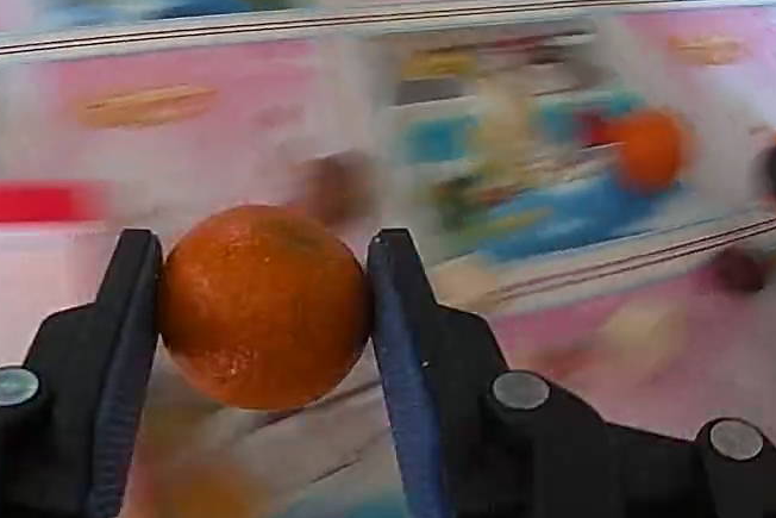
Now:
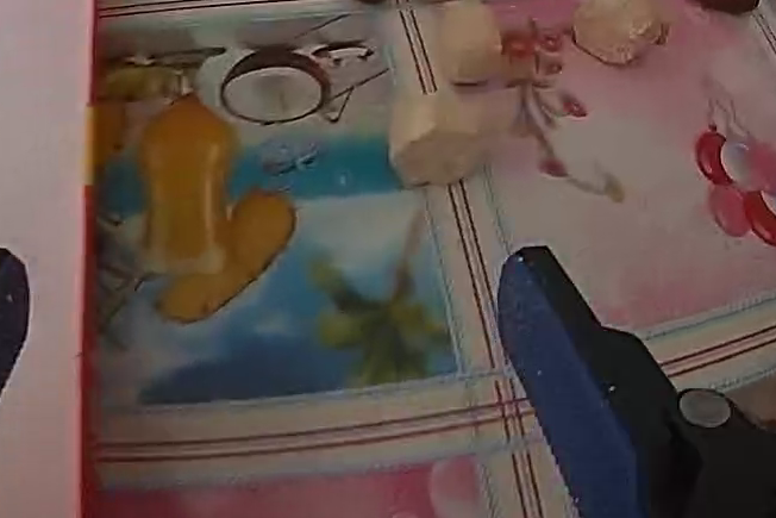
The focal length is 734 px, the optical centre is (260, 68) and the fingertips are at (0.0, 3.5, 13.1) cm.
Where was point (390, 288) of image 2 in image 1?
out of view
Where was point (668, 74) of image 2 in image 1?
[684, 382]
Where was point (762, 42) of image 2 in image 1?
[770, 324]
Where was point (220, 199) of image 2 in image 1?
out of view
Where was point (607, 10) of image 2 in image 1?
[626, 319]
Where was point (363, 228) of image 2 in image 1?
out of view
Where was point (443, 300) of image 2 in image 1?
out of view
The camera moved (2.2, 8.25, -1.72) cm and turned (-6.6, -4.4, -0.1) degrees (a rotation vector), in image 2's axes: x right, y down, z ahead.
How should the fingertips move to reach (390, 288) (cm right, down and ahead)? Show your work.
Match in image 1: out of view, so can't triangulate
Depth ≈ 18.1 cm
Right of the camera ≈ 3.4 cm
Down from the camera ≈ 5.7 cm
Offset = (right, down, depth) − fingertips = (3.4, 5.7, 18.1) − (0.0, 3.5, 13.1) = (3.4, 2.2, 5.0) cm
Between the fingers? no
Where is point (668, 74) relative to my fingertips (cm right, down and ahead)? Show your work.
Match in image 1: (684, 382)
Lens distortion: too large to triangulate
Depth ≈ 22.2 cm
Right of the camera ≈ 13.9 cm
Down from the camera ≈ 0.2 cm
Offset = (right, down, depth) − fingertips = (13.9, 0.2, 22.2) − (0.0, 3.5, 13.1) = (13.9, -3.3, 9.1) cm
Between the fingers? no
